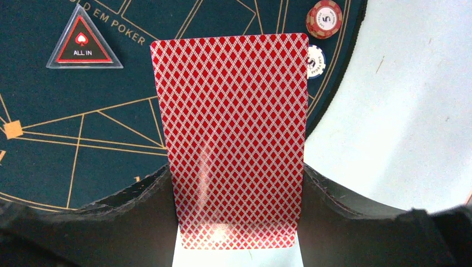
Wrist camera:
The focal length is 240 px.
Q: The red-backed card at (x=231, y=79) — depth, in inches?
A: 3.8 in.
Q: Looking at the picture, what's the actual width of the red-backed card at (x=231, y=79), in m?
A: 0.061 m.
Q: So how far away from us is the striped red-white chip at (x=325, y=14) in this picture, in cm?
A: 28.3 cm.
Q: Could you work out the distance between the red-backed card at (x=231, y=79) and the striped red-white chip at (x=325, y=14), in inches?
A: 9.7 in.
